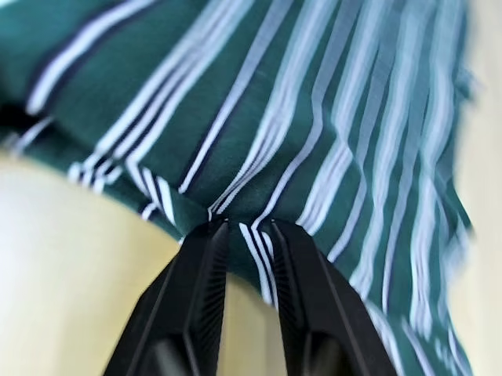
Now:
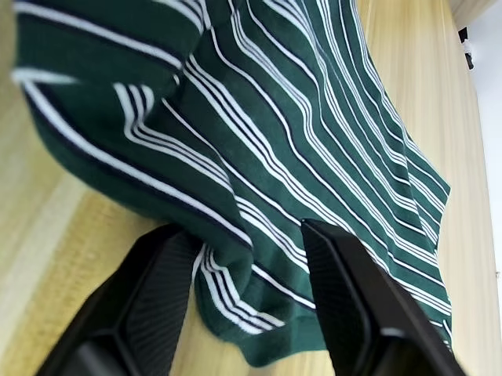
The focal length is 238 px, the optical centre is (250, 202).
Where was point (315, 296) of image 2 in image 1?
on the gripper
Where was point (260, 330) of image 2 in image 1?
out of view
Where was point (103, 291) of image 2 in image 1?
on the gripper
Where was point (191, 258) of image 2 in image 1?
on the gripper
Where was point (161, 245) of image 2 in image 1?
on the gripper
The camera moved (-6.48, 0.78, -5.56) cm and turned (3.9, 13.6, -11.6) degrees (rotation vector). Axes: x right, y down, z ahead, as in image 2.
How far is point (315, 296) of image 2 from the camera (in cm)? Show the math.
In image 1: it moves with the camera, so can't triangulate
Depth ≈ 8.0 cm
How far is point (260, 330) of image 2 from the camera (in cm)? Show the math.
In image 1: out of view, so can't triangulate
Depth ≈ 11.8 cm
